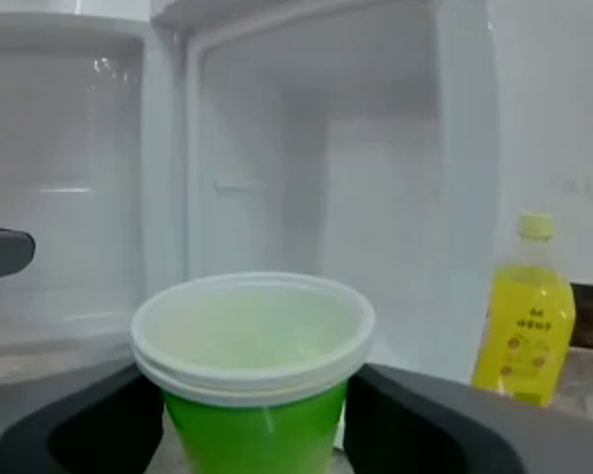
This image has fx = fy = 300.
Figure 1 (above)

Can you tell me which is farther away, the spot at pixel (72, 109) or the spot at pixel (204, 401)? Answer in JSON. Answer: {"result": "spot at pixel (72, 109)"}
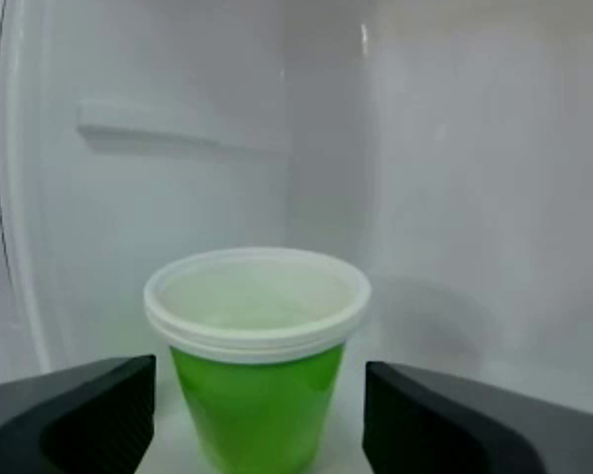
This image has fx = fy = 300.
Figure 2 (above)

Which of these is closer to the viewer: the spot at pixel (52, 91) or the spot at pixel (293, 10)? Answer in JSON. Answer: {"result": "spot at pixel (52, 91)"}
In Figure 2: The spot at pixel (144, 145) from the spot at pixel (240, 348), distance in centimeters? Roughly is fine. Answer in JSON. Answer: {"result_cm": 10}
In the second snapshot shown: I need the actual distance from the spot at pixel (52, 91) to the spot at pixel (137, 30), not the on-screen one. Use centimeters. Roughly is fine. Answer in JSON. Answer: {"result_cm": 5}
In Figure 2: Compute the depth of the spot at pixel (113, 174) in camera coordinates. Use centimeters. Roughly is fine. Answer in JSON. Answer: {"result_cm": 11}
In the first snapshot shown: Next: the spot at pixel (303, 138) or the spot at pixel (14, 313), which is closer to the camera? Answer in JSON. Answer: {"result": "spot at pixel (14, 313)"}
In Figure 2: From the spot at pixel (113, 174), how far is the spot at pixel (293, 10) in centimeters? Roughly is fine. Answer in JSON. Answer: {"result_cm": 17}
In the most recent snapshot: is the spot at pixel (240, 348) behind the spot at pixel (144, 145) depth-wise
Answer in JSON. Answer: {"result": false}
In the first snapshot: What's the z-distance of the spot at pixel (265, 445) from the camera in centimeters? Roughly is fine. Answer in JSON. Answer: {"result_cm": 7}
